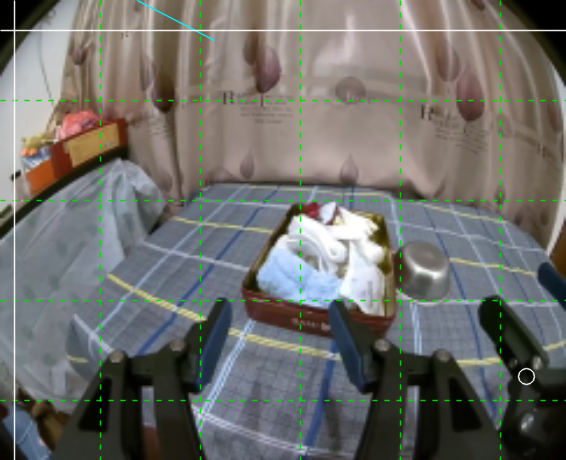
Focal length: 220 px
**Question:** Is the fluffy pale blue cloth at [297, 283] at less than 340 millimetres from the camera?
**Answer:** Yes

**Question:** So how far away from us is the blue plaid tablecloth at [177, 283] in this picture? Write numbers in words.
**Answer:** Three hundred eleven millimetres

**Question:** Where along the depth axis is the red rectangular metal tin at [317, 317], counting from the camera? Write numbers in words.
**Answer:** Two hundred seventeen millimetres

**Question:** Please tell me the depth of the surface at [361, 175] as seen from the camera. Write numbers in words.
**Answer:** Five hundred thirty-five millimetres

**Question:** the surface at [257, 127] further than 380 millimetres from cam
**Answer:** Yes

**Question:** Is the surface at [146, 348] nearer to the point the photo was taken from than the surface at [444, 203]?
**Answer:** Yes

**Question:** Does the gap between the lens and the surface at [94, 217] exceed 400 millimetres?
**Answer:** Yes

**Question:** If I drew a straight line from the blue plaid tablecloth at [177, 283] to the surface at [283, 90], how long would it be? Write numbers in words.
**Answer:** Four hundred eighty-nine millimetres

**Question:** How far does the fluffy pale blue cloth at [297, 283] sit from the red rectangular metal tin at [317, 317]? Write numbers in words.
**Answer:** Forty-four millimetres

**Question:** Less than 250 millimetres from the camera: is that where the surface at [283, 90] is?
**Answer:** No

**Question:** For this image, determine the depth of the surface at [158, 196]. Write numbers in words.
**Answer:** Seven hundred ninety-five millimetres

